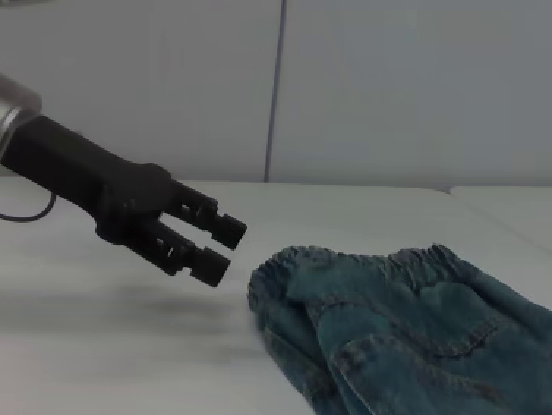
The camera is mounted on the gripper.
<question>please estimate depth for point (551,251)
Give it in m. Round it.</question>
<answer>0.74 metres</answer>
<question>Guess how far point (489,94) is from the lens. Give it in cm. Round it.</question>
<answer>88 centimetres</answer>
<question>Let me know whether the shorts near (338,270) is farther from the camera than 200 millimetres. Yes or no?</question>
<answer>yes</answer>
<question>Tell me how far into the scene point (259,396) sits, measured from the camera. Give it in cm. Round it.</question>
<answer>46 centimetres</answer>
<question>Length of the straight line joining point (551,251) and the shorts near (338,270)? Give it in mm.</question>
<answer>298 millimetres</answer>
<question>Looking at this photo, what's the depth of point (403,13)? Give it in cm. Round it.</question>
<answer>83 centimetres</answer>
